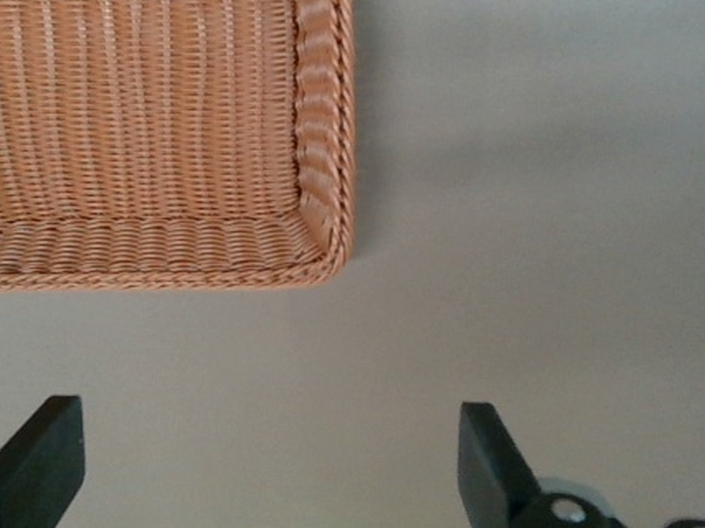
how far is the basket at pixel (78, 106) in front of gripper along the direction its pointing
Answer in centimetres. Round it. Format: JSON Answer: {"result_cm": 33}
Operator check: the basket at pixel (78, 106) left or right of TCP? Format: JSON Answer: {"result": "left"}
